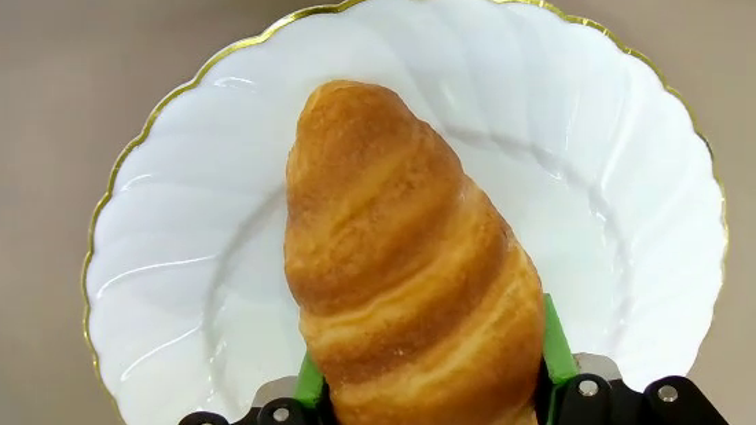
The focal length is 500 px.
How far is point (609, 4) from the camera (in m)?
0.135
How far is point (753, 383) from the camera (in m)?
0.219
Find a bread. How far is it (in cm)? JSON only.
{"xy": [408, 282], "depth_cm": 10.4}
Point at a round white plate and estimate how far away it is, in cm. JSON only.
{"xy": [601, 158], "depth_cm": 14.0}
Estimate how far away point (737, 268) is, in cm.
18.2
